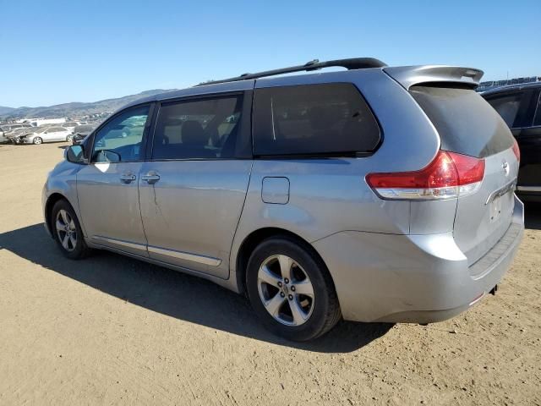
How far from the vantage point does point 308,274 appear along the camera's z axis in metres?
2.72

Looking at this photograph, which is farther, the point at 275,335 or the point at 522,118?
the point at 522,118

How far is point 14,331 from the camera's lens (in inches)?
130

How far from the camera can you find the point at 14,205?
8539 mm

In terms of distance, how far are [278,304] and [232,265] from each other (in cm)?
47

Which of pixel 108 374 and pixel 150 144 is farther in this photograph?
pixel 150 144

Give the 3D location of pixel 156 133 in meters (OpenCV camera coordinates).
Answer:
(-1.02, -0.63, 3.78)

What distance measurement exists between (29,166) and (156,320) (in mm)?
16647

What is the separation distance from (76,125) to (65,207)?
4496cm

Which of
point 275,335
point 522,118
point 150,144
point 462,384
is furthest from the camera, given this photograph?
point 522,118

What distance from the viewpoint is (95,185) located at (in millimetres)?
4266

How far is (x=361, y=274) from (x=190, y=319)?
1555mm

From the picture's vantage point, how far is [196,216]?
333 cm

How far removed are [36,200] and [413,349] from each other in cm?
848

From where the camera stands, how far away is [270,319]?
304 cm

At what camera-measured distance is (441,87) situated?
8.93ft

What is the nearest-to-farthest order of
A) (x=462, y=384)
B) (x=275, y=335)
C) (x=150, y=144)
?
(x=462, y=384) < (x=275, y=335) < (x=150, y=144)

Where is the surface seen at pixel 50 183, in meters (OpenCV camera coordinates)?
(-2.58, -0.23, 4.92)

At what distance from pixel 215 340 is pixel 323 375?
33.7 inches

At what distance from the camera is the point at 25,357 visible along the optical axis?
2941mm

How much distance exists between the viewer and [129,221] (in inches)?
156

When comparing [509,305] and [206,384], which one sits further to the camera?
[509,305]

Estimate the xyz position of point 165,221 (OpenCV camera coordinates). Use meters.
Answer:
(-0.90, 0.16, 3.59)
